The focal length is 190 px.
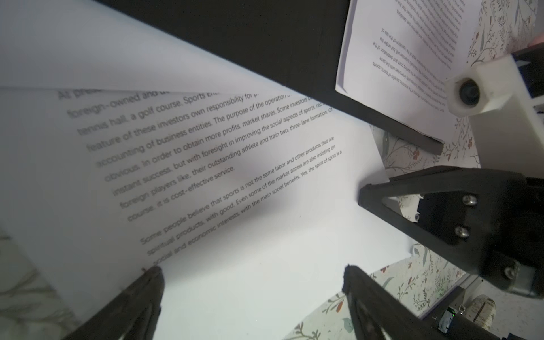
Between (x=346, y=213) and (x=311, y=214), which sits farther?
(x=346, y=213)

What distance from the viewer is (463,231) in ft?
0.428

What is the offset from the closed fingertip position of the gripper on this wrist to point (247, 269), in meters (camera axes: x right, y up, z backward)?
(-0.005, -0.010, -0.028)

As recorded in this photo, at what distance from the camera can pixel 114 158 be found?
3.13 inches

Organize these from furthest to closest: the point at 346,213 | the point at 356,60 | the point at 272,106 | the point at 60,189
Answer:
the point at 346,213
the point at 356,60
the point at 272,106
the point at 60,189

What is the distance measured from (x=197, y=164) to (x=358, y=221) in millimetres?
153

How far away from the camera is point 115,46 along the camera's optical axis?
7.3cm

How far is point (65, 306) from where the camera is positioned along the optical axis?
8.0cm

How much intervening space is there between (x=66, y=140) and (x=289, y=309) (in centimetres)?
16.7

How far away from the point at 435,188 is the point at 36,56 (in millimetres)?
220

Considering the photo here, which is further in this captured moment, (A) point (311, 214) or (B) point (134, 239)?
(A) point (311, 214)

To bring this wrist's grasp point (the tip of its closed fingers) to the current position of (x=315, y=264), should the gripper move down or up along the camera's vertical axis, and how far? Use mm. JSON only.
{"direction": "down", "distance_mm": 22}

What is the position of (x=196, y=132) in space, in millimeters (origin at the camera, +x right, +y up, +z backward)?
(-29, 16, -93)

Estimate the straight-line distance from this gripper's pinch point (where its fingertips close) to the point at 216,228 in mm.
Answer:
32

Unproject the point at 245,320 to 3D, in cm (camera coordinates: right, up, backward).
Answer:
(-0.7, -9.6, -12.8)

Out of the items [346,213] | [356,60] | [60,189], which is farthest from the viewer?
[346,213]

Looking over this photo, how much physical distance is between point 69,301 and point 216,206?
7.0cm

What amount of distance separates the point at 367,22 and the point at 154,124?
0.154 metres

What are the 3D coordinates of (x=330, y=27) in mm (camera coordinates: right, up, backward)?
(47, 83, -119)

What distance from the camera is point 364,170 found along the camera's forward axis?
0.164 meters

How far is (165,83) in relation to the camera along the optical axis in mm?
83

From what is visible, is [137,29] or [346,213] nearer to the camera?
[137,29]

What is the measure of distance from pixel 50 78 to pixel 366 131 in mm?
186

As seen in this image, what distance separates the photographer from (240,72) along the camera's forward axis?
0.320 ft

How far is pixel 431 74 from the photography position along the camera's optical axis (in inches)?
7.41

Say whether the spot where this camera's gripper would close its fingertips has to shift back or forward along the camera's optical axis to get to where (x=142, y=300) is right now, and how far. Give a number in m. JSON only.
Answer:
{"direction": "back", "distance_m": 0.021}

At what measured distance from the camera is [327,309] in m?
0.172
